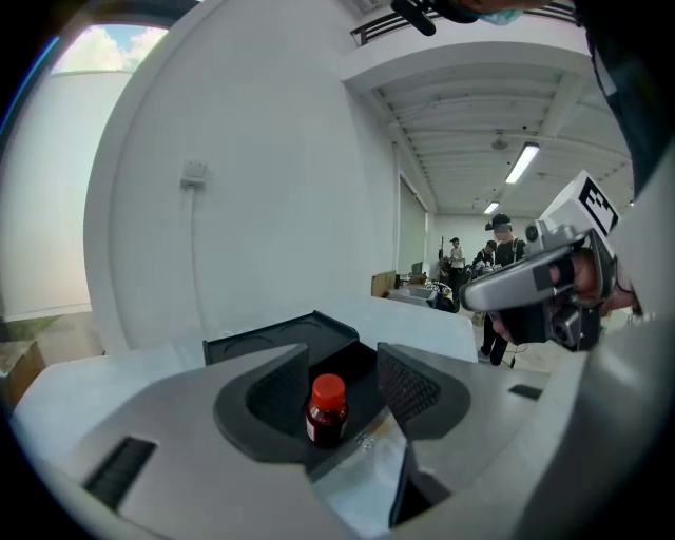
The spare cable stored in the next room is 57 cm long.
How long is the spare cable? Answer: 57 cm
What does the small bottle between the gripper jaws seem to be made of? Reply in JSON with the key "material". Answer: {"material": "plastic or glass"}
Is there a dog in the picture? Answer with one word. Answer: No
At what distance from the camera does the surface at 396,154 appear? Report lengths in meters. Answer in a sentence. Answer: The depth of the surface at 396,154 is 1.822 m.
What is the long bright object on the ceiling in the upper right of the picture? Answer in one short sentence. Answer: It is a ceiling light.
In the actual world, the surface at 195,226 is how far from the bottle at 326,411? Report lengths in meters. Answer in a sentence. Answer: The real-world distance between the surface at 195,226 and the bottle at 326,411 is approximately 0.640 m.
